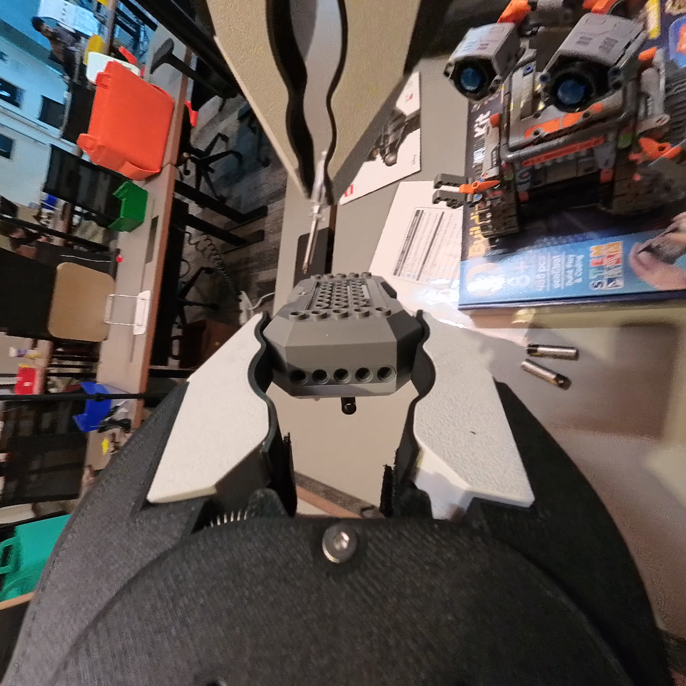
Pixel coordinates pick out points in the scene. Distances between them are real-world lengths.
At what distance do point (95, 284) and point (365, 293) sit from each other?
1751 mm

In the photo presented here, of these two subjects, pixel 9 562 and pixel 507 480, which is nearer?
pixel 507 480

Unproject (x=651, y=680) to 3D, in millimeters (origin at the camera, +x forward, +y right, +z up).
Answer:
(39, 42, -46)

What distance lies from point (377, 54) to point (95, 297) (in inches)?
70.41

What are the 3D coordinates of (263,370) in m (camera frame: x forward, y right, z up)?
(0.102, -0.028, -0.010)

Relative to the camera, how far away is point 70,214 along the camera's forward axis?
9.744ft

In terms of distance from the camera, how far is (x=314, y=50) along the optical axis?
73.4cm

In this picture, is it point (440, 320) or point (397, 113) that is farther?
point (397, 113)

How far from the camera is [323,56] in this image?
71.3cm

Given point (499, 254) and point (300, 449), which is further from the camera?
point (300, 449)

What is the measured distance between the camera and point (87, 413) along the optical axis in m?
1.568

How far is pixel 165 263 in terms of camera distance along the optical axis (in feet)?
5.143

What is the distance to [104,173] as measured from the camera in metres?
2.906

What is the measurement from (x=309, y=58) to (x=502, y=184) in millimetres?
783

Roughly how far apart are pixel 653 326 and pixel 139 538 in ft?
1.485

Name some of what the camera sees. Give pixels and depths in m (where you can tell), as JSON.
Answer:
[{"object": "beige table", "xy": [593, 427], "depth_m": 0.328}, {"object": "blue box", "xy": [571, 274], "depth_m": 0.310}, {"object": "dark grey studded building-block module", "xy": [339, 336], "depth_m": 0.103}, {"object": "orange bin", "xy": [126, 118], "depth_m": 1.410}, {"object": "green bin", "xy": [128, 206], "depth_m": 1.601}, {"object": "screwdriver", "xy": [312, 230]}]

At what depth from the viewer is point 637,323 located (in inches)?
12.44

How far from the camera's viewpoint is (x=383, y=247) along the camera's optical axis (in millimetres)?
533
